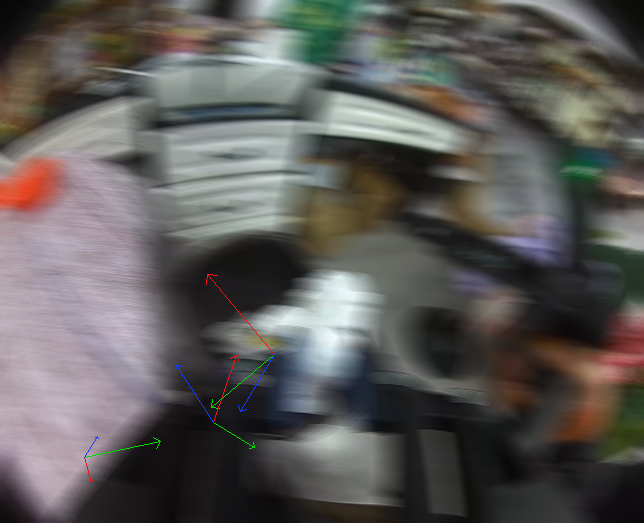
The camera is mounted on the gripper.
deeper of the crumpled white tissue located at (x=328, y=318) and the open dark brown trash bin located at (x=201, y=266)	The open dark brown trash bin.
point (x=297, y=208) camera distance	38.1 inches.
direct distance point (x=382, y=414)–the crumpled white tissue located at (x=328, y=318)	2.7 inches.
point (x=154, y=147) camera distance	17.7 inches.
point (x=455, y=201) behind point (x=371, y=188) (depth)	17.8 inches.
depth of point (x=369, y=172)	40.4 inches.
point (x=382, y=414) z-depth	2.6 inches.
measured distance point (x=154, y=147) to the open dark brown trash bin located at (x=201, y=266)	15.3 inches.
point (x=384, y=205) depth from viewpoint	44.9 inches.
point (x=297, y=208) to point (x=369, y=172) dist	14.3 inches.
